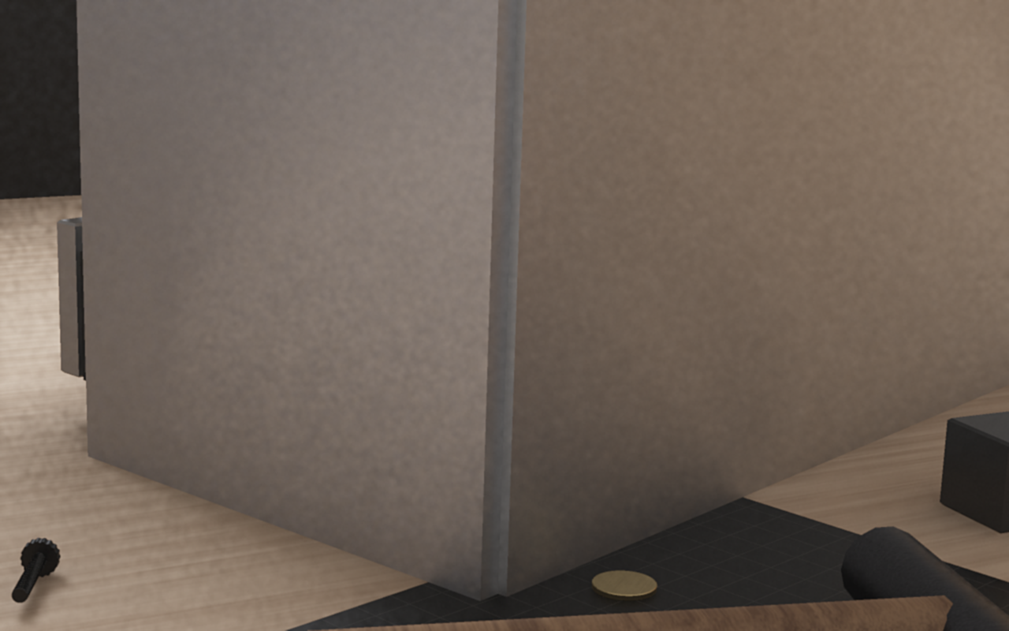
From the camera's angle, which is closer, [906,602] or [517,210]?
[906,602]

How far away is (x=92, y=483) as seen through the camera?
0.646m

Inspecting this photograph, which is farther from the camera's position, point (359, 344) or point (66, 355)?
point (66, 355)

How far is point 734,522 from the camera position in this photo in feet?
2.054

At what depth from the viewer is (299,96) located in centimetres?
56.7

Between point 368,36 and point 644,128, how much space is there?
0.093 m

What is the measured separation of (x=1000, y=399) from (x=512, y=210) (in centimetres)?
35.2

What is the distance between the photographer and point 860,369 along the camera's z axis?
705 mm

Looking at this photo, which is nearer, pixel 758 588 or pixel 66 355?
pixel 758 588

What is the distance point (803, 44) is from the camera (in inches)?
24.80

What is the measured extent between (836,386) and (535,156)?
0.218 metres

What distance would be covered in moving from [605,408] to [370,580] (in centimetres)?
9.3

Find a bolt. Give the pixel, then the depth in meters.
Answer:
(35,565), 0.546 meters

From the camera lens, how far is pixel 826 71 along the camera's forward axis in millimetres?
645

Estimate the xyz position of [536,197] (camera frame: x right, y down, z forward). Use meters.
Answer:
(0.010, -0.035, 0.530)

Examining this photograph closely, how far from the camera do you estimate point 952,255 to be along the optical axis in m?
0.750

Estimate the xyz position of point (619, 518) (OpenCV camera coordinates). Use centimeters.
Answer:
(3.9, 6.8, 59.4)

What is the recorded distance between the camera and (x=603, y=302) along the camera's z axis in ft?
1.855
